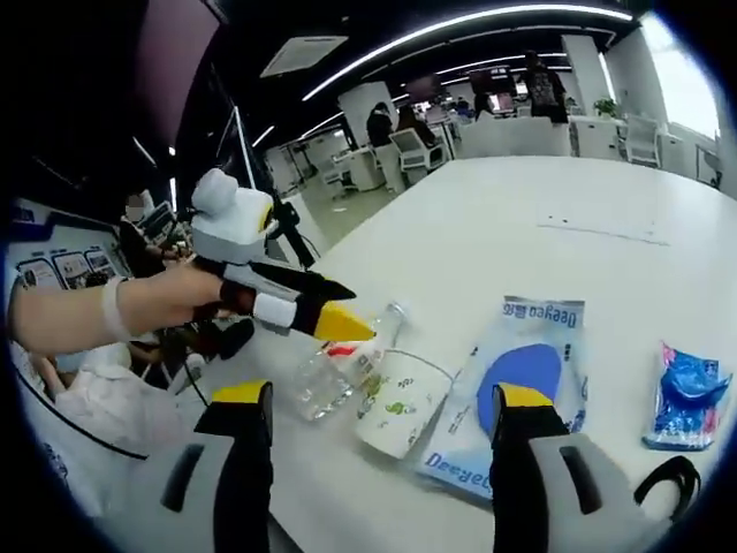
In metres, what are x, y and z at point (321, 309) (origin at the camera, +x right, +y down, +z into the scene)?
(-0.044, 0.022, 0.178)

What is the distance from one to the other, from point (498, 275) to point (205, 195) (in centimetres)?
35.0

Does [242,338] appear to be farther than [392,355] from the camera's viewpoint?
Yes

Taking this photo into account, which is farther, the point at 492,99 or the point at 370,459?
the point at 492,99

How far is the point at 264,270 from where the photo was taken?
230 millimetres

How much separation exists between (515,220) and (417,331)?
0.997ft

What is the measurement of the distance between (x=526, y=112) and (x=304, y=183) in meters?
4.443

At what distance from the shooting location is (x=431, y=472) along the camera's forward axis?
13.3cm

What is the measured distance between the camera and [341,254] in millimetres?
552

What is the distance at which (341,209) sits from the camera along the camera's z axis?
3.886 metres

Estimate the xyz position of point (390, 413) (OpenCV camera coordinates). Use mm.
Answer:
(8, 99, 162)

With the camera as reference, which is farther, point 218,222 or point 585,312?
point 585,312

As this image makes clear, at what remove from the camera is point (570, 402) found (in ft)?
0.464

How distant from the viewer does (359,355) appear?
0.232 metres

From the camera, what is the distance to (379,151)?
124.42 inches

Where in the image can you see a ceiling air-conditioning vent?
(303, 51)

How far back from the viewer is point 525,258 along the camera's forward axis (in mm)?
317

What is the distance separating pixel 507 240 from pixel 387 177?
11.275 feet
